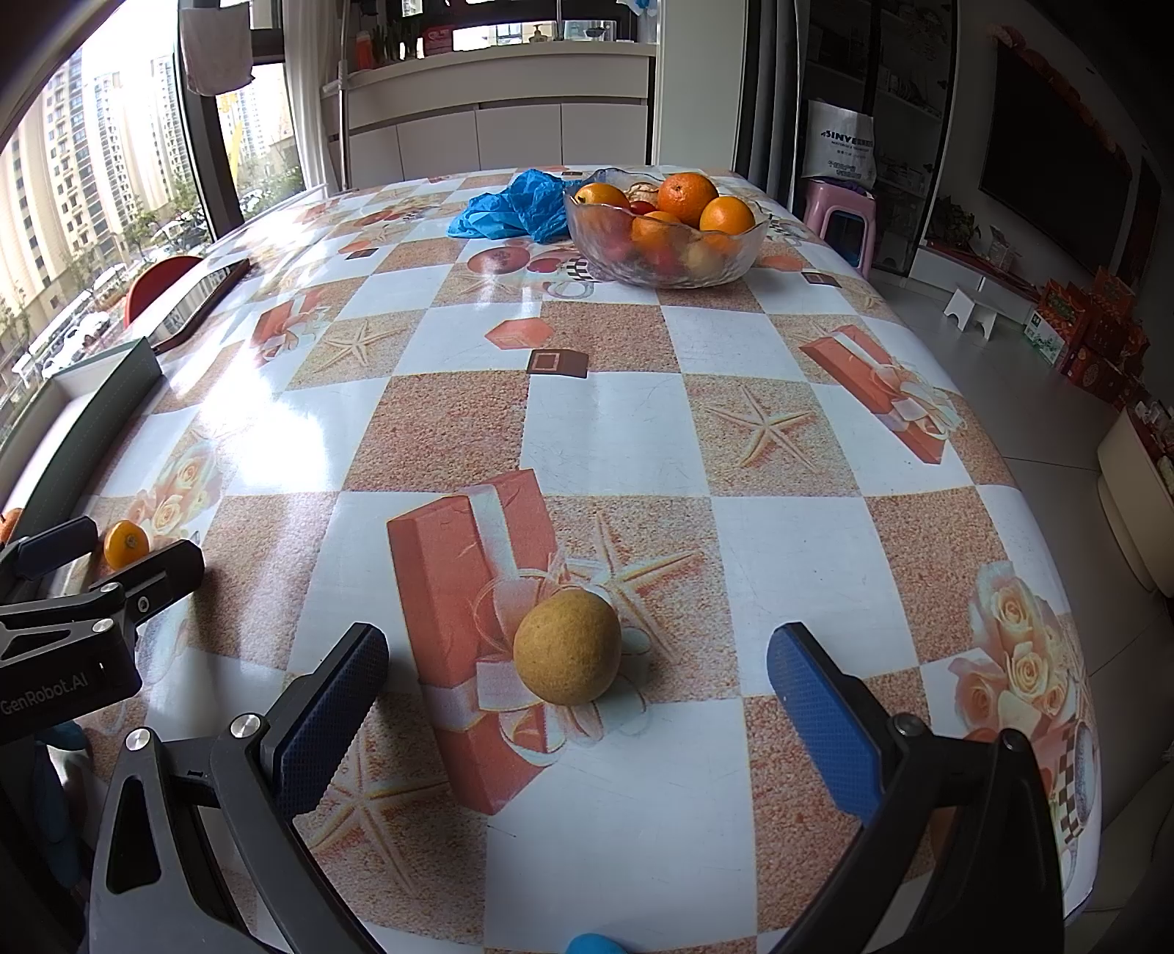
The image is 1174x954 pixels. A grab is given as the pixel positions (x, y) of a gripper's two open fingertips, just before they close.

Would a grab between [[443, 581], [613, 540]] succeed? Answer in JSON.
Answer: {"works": false, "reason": "misses"}

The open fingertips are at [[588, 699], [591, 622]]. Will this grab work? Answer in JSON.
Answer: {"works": false, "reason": "too_narrow"}

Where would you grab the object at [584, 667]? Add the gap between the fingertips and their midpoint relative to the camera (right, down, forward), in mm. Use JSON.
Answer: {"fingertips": [[476, 663], [663, 652]], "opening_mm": 47, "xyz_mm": [-2, 39, 107]}

